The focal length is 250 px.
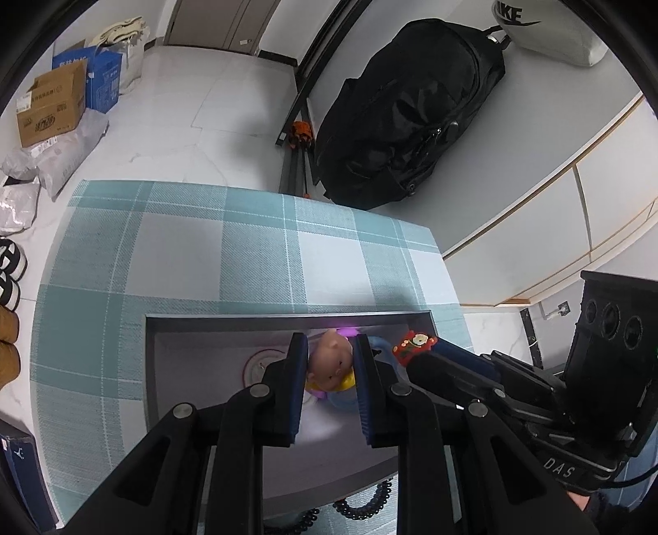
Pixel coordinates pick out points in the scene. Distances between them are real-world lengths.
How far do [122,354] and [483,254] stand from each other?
0.572 meters

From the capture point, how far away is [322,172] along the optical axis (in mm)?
499

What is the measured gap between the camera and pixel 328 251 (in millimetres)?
240

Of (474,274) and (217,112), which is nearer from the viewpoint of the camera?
(474,274)

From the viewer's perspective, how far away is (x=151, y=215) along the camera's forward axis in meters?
0.167

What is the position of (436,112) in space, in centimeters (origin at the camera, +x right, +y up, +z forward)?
(16.0, 24.8, 28.8)

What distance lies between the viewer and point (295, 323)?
0.135 m

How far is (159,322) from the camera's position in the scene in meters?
0.095

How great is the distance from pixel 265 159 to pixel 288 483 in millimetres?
984

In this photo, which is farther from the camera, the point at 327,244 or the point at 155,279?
the point at 327,244

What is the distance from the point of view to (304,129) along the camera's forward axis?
93.0cm

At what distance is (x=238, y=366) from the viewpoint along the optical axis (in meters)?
0.153

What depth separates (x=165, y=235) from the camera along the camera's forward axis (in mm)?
167

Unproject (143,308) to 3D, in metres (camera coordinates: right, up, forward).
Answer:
(-0.125, -0.019, 0.138)

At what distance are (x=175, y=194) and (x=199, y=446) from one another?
202mm

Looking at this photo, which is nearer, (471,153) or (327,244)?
(327,244)

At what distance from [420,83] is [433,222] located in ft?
0.837
